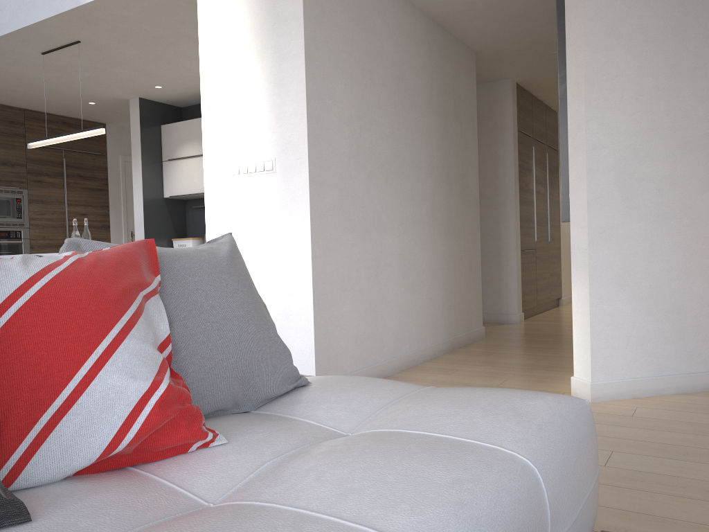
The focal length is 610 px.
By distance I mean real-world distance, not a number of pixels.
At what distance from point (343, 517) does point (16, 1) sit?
4.96 meters

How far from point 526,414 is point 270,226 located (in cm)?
224

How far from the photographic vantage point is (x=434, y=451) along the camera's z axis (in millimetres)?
1087

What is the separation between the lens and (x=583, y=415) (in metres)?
1.45

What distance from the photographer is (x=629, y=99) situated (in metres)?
3.11

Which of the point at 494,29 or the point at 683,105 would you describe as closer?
the point at 683,105

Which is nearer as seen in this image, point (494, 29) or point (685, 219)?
point (685, 219)

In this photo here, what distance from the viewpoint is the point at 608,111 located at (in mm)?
3079

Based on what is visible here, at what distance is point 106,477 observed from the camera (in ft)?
3.31

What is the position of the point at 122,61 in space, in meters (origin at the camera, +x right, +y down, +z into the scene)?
(-2.01, -1.77, 5.32)

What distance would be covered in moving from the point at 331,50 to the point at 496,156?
132 inches

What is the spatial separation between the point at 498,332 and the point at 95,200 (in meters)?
5.10

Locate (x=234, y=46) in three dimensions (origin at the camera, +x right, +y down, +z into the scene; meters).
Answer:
(-0.67, -1.22, 3.43)

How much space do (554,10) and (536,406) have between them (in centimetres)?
392

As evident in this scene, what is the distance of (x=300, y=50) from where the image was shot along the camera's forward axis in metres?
3.19

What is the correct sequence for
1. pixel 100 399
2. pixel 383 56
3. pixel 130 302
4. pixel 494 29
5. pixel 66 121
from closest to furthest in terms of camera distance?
pixel 100 399, pixel 130 302, pixel 383 56, pixel 494 29, pixel 66 121

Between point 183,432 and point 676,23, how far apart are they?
10.6 ft

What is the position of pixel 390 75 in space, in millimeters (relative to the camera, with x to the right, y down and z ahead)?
(236, -1235, 3991)

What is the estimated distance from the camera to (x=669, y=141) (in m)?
3.16

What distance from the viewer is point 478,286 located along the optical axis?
17.4 ft

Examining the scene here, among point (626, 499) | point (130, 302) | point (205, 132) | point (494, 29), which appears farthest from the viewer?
point (494, 29)

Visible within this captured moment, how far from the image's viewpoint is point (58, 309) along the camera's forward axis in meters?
1.04
